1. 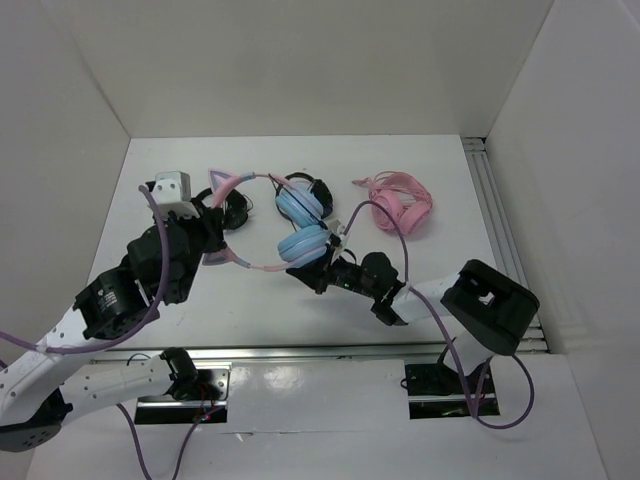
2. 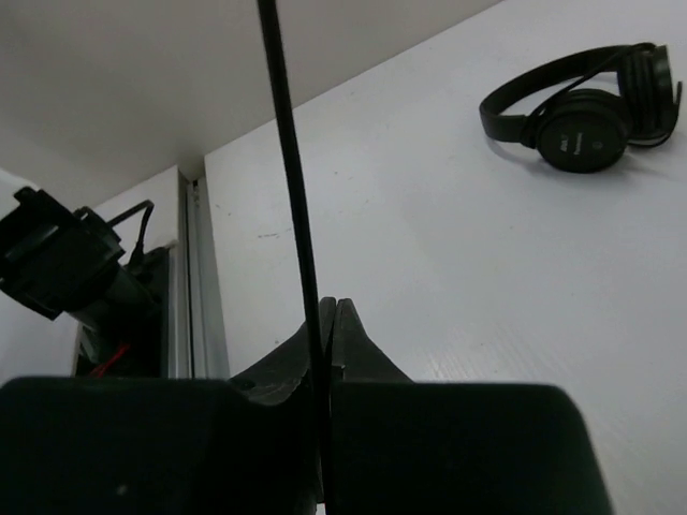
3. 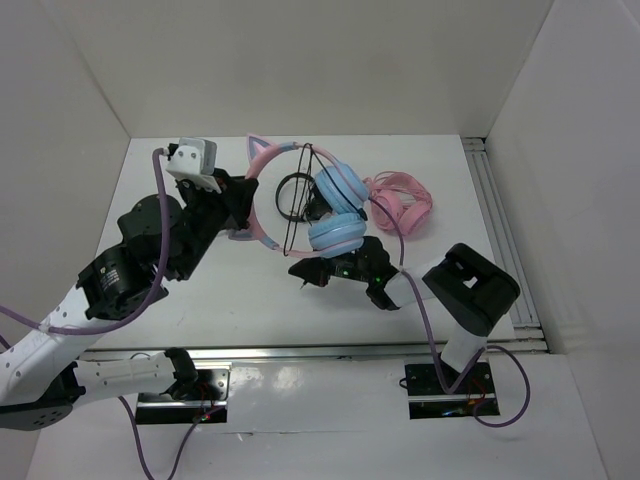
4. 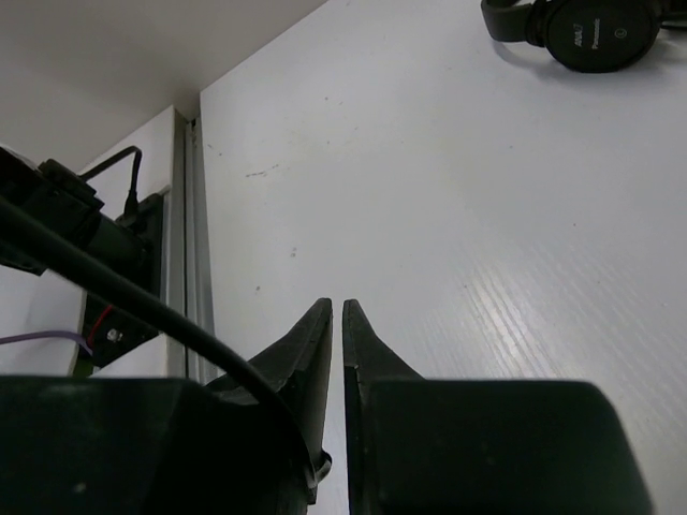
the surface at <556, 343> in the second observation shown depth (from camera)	26.8 centimeters
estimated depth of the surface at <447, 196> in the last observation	29.4 centimeters
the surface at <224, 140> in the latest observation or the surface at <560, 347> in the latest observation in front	the surface at <560, 347> in the latest observation
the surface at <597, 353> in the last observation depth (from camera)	20.0 centimeters
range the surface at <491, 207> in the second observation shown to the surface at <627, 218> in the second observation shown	10.2 centimeters
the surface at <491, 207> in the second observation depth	36.6 centimeters
